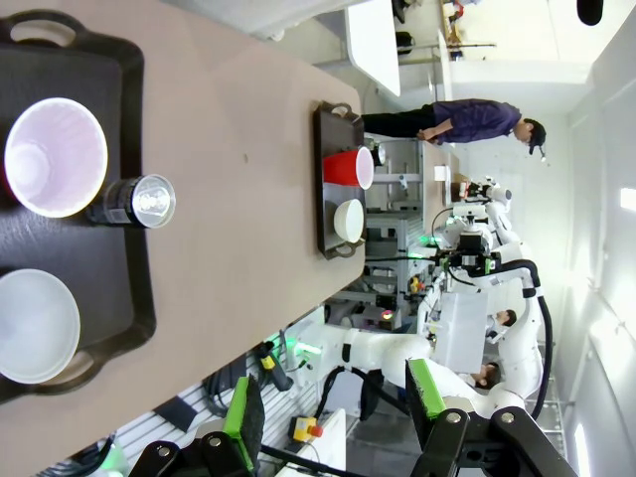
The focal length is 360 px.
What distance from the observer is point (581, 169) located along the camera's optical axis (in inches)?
159.80

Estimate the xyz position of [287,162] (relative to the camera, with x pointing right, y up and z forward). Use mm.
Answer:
(-54, 201, 848)

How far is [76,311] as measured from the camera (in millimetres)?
333

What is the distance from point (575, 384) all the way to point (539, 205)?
2616 mm

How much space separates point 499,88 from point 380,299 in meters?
3.54

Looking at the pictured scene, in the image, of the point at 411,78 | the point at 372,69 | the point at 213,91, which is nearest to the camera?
the point at 213,91

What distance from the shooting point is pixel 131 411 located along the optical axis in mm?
468

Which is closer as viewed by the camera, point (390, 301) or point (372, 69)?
point (372, 69)

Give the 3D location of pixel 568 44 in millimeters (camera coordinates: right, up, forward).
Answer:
(3630, 2834, 3530)

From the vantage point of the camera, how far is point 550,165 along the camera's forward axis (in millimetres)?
4417

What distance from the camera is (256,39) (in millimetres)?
677

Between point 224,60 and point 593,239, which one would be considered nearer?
point 224,60

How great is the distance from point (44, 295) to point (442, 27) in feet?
18.75

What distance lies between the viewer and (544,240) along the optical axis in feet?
15.05

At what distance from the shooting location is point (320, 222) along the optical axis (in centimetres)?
99.5

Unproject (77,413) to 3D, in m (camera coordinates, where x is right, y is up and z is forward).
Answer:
(-0.316, -0.228, 0.380)

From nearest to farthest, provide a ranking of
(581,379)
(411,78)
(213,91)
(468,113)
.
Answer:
(213,91)
(468,113)
(581,379)
(411,78)

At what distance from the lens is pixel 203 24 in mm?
522

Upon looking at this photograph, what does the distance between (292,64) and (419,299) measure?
9.395 ft

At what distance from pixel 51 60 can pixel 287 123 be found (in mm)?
591

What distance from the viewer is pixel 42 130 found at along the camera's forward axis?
10.89 inches

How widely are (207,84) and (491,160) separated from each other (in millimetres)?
5183

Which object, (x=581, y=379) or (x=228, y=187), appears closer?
(x=228, y=187)
